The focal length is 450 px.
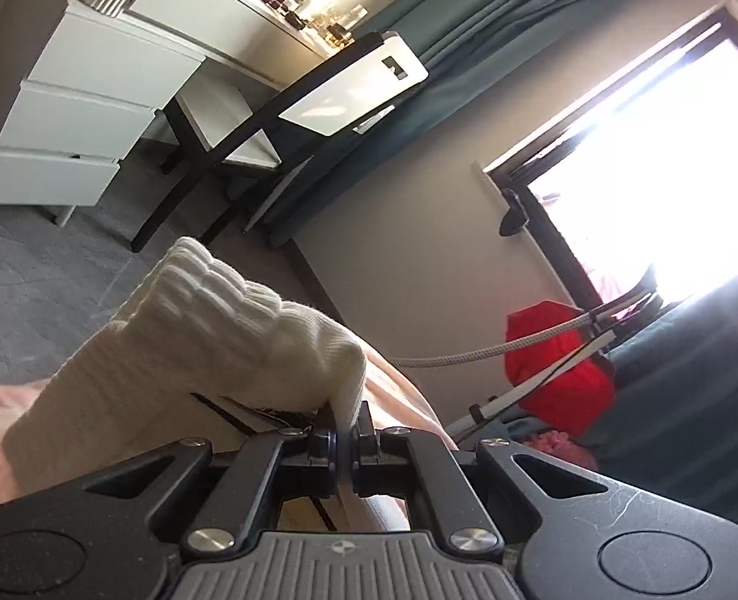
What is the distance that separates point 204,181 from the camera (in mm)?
1673

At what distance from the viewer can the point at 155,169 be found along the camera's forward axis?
1.465 meters

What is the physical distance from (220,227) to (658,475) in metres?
1.827

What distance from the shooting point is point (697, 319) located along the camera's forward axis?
123.1 centimetres

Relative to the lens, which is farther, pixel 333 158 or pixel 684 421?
pixel 333 158

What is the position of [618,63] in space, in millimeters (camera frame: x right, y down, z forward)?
(962, -892, 1342)

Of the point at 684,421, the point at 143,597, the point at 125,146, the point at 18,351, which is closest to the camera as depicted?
the point at 143,597

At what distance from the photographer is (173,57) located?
2.449 ft

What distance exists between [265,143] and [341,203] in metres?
0.513

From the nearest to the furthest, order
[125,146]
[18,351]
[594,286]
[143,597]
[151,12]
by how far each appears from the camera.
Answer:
[143,597] → [151,12] → [18,351] → [125,146] → [594,286]

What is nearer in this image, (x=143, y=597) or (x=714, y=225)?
(x=143, y=597)

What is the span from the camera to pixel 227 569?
52 millimetres

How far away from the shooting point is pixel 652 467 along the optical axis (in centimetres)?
133.2

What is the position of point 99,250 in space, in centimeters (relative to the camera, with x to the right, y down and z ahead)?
(-74.4, -13.8, 108.3)

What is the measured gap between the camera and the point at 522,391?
3.403ft

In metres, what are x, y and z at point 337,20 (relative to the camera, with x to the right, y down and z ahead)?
(-0.094, -0.932, 1.288)

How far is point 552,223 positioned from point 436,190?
1.493ft

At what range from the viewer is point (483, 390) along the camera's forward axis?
5.234 feet

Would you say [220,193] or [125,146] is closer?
[125,146]

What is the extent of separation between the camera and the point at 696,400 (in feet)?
4.073

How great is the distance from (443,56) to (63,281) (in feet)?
4.740

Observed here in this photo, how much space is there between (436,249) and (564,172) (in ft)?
1.998

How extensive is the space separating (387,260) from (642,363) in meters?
1.021
